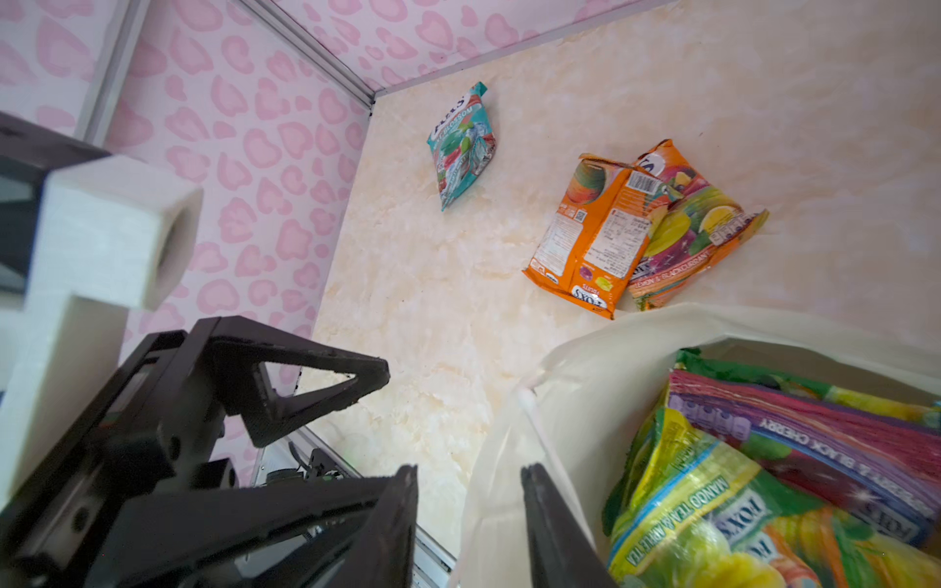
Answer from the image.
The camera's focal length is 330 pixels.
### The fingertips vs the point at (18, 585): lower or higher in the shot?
higher

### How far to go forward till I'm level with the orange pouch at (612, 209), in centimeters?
29.4

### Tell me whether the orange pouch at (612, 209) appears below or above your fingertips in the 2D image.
above

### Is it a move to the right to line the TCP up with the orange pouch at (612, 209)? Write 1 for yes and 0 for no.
1

